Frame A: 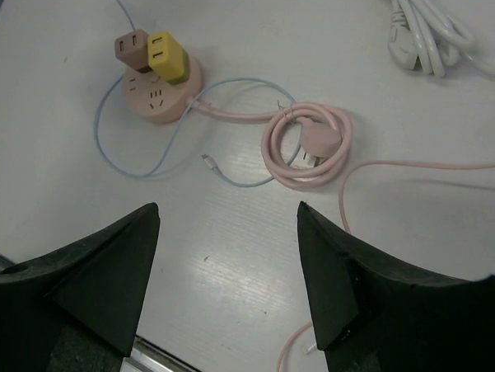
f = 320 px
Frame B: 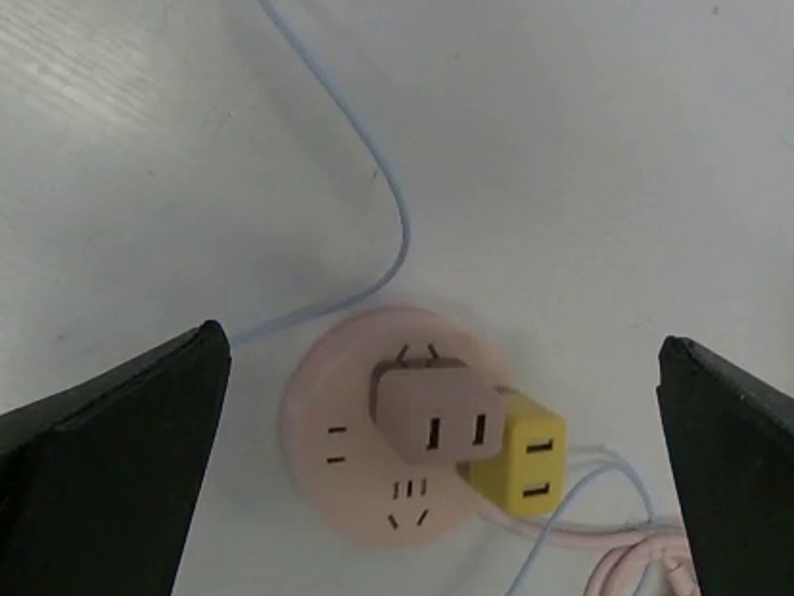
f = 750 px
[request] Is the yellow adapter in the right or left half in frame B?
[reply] right
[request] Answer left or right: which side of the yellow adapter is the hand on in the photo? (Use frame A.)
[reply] right
